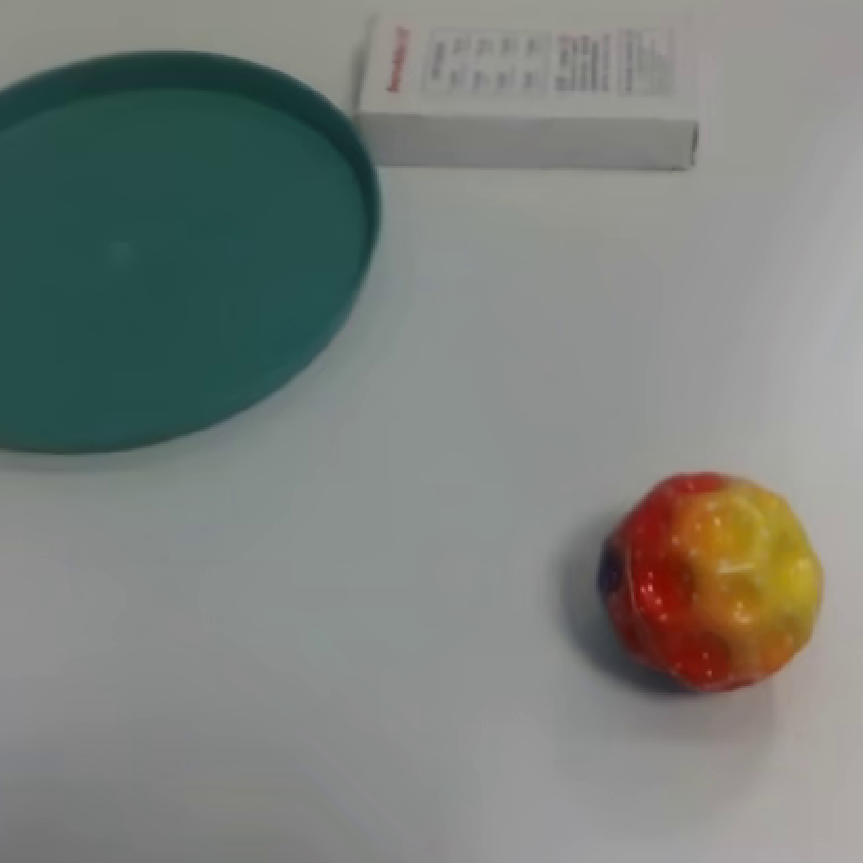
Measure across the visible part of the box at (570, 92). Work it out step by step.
True size ≈ 14.9 cm
Edge pixels: (363, 91), (698, 93)
Apparent size = √((698 - 363)² + (93 - 91)²) = 335 px
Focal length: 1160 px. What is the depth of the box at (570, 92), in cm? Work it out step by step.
Depth = focal length · true size / apparent size = 1160 · 14.9 / 335 = 51.6 cm
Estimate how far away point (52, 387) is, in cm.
46.7
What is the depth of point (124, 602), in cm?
41.2
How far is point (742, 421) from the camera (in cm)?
44.8
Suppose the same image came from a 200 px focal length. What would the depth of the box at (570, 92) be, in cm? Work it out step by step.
Depth = focal length · true size / apparent size = 200 · 14.9 / 335 = 8.9 cm
